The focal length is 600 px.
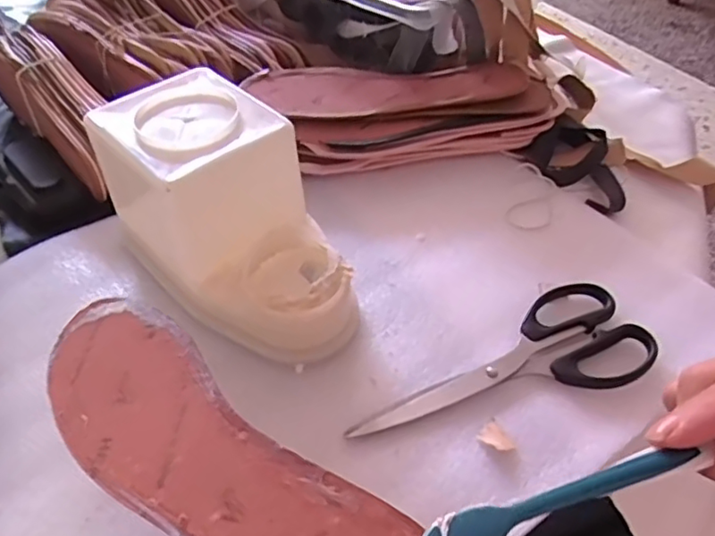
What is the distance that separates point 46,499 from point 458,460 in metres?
0.230

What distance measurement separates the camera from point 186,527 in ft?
0.763

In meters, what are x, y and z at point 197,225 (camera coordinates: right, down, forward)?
(-0.095, -0.025, 0.357)

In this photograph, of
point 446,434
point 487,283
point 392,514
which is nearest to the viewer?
point 392,514

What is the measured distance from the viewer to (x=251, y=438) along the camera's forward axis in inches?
9.59

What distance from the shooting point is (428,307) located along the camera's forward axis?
418mm

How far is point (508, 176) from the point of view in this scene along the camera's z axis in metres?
0.522

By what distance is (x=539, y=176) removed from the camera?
20.11 inches

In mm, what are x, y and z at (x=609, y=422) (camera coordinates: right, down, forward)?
(150, 92, 359)

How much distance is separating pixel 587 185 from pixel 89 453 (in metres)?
0.430

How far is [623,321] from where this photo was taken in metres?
0.398

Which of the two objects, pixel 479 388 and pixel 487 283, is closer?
pixel 479 388

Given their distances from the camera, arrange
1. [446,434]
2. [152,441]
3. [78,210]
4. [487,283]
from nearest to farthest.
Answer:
[152,441] < [446,434] < [487,283] < [78,210]

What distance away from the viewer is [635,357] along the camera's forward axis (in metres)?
0.383

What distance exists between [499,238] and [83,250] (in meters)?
0.321

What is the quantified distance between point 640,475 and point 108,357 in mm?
244

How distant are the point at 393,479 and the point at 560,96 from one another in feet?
1.418

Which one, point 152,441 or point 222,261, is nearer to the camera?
point 152,441

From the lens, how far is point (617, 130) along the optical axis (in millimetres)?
592

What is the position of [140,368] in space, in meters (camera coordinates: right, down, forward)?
(-0.104, 0.048, 0.288)

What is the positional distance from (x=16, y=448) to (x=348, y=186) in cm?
30.8

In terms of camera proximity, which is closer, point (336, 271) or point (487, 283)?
point (336, 271)

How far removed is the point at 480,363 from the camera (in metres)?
0.385
